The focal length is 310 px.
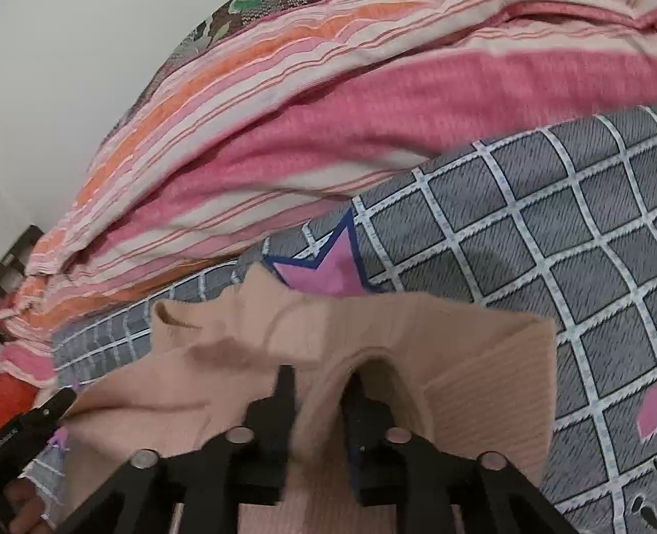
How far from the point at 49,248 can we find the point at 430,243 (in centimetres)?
57.9

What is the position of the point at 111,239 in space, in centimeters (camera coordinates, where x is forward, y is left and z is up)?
(29.5, 24.4, 3.7)

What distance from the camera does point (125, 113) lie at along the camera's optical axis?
338 millimetres

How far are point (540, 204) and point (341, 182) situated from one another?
0.13 meters

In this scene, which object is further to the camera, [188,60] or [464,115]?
[188,60]

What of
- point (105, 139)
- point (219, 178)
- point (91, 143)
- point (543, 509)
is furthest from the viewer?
point (91, 143)

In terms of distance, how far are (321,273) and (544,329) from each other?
5.58 inches

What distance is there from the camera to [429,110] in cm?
16.7

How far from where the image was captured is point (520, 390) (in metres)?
0.10

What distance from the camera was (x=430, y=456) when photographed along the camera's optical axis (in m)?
0.06

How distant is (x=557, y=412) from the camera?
101mm

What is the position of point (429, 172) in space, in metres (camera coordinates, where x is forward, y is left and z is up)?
(0.172, -0.059, 0.055)

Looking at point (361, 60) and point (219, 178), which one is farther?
point (219, 178)

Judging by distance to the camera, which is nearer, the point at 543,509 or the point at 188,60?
the point at 543,509

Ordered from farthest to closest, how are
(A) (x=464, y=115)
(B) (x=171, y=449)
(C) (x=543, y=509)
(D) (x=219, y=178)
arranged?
1. (D) (x=219, y=178)
2. (A) (x=464, y=115)
3. (B) (x=171, y=449)
4. (C) (x=543, y=509)

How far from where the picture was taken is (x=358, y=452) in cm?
6.9

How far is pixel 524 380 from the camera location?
0.10m

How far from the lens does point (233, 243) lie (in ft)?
0.85

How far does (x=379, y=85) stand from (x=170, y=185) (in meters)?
0.19

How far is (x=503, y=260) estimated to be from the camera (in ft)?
0.50

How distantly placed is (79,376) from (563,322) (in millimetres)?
588

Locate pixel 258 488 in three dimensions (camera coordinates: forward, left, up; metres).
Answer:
(0.057, 0.015, -0.050)

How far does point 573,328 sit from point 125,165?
1.216ft
